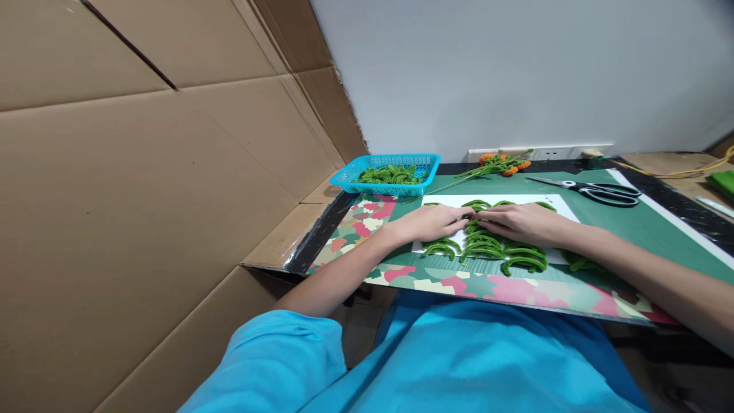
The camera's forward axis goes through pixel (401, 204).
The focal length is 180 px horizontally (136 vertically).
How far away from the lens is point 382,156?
60.7 cm

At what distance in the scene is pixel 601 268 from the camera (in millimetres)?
262

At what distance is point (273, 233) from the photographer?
43.4cm

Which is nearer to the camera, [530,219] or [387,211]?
[530,219]

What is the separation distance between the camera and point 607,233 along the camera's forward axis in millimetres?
245

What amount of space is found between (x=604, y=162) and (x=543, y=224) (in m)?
0.41

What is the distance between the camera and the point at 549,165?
530mm

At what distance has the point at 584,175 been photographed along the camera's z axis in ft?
1.45

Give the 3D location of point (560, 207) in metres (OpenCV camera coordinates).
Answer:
(0.326, 0.007, 0.376)

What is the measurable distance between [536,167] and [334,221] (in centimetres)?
59.3

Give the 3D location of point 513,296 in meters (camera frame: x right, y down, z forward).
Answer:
(0.156, 0.168, 0.255)

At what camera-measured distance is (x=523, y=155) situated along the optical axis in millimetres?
506

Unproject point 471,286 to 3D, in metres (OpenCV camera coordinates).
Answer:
(0.105, 0.161, 0.273)

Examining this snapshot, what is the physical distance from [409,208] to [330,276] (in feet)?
0.82

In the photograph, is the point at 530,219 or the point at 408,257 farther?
the point at 408,257

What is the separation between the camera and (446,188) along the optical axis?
49.0 cm

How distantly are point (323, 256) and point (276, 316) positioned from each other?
0.13 meters

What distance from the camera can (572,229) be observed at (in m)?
0.26

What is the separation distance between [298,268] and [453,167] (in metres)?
0.54

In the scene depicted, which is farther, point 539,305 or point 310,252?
point 310,252

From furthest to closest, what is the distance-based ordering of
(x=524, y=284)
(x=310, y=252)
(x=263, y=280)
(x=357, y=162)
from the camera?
(x=357, y=162) > (x=263, y=280) > (x=310, y=252) > (x=524, y=284)

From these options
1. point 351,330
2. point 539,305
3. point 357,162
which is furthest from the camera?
point 351,330

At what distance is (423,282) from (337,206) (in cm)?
32.9
